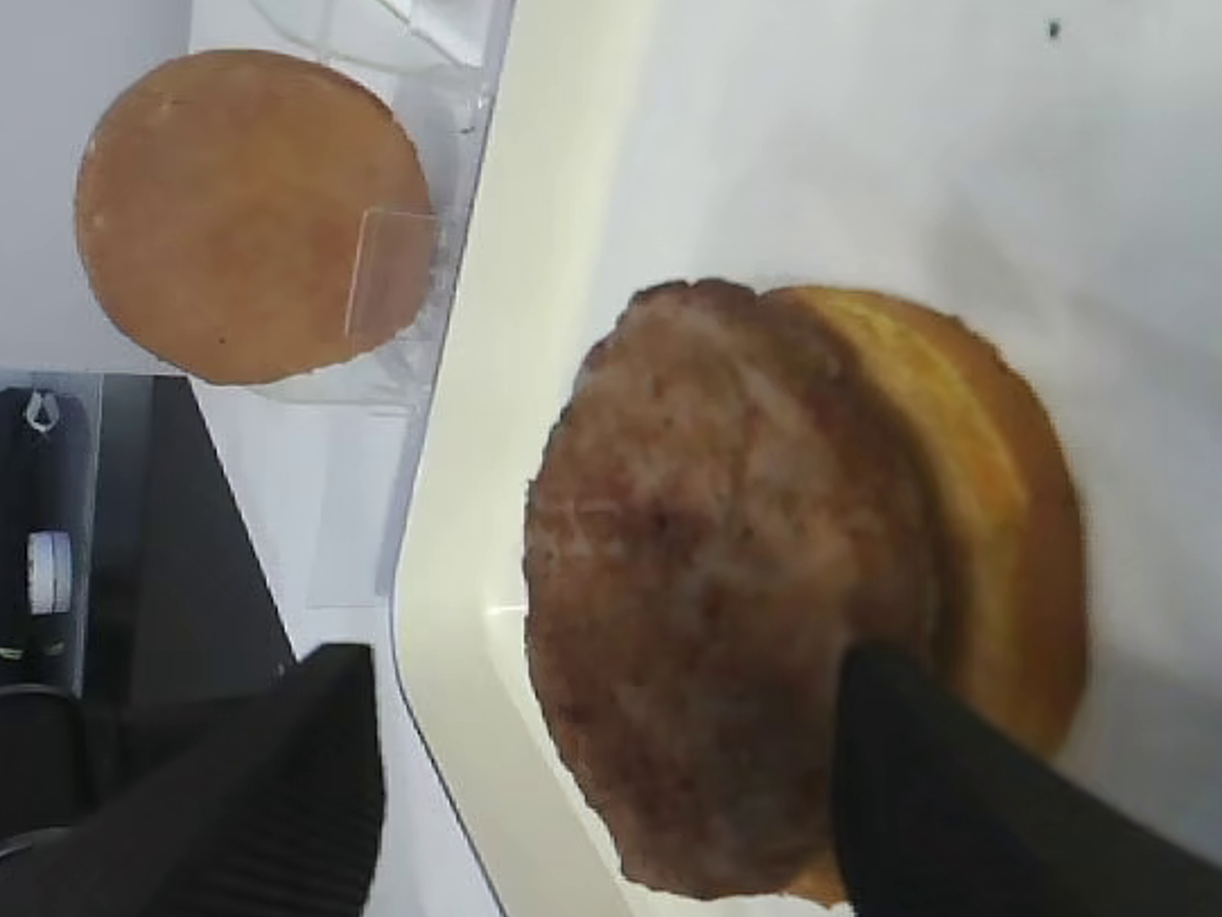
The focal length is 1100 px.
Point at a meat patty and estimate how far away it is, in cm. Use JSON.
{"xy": [732, 511], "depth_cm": 15.4}
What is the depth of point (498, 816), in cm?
26.8
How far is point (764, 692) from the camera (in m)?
0.150
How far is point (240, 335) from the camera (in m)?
0.318
